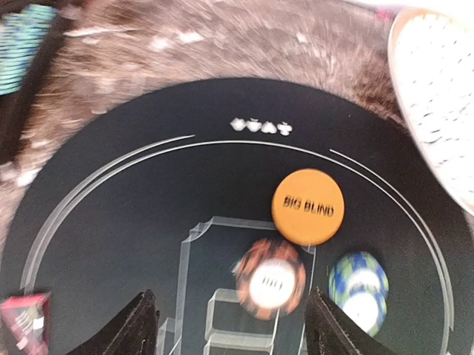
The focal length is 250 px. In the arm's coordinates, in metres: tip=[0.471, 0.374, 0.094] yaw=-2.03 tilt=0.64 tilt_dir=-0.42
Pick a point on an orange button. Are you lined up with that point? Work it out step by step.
Orange button: at (308, 200)
Spot straight below the gripper: (234, 276)
Error right in the picture ≈ 0.050 m
Error up in the picture ≈ 0.049 m
Picture right, in the arm's axes = (cos(yaw), sin(yaw)) = (cos(-2.03), sin(-2.03)) = (-0.443, -0.896)
Picture up, in the arm's axes = (-sin(yaw), cos(yaw)) = (0.896, -0.443)
Move = error right × picture right + error up × picture up = 0.050 × (-0.443, -0.896) + 0.049 × (0.896, -0.443) = (0.022, -0.067) m
Goal = tip + move = (0.471, 0.374) + (0.022, -0.067) = (0.493, 0.307) m
Distance to move = √(0.022² + (-0.067)²) = 0.071 m
Lined up (within 0.02 m)? 0.071 ≥ 0.02, so no
